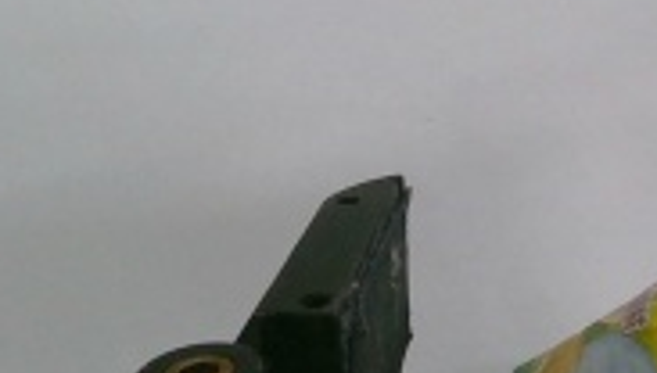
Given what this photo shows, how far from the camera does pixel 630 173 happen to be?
30.6 cm

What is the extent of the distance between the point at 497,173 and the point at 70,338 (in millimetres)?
152

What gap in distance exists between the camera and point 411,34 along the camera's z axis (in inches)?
12.32

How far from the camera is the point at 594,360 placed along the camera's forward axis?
0.170 metres

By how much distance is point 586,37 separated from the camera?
13.60 inches

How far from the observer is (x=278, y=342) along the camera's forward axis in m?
0.078

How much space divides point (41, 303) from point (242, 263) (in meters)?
0.052

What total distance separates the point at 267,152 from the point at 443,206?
62 millimetres

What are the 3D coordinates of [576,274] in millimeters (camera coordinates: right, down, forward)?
(89, 32, 270)

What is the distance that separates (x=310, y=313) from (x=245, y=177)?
0.595 ft

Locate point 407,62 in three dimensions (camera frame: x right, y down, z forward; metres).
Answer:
(0.031, -0.048, 0.304)

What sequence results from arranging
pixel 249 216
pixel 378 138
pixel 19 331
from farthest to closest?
1. pixel 378 138
2. pixel 249 216
3. pixel 19 331

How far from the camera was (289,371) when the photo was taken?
0.078 meters

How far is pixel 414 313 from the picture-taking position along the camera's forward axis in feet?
0.802

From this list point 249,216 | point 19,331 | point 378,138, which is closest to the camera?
point 19,331

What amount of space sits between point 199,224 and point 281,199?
0.089 ft

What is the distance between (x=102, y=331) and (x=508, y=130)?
163 millimetres

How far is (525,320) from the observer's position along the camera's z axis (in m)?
0.254

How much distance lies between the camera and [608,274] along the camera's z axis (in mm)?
275

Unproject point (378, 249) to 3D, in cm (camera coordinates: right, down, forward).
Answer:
(0.6, 0.7, 9.2)

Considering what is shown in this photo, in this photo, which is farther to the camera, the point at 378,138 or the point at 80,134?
the point at 378,138

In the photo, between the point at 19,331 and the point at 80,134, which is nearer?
the point at 19,331
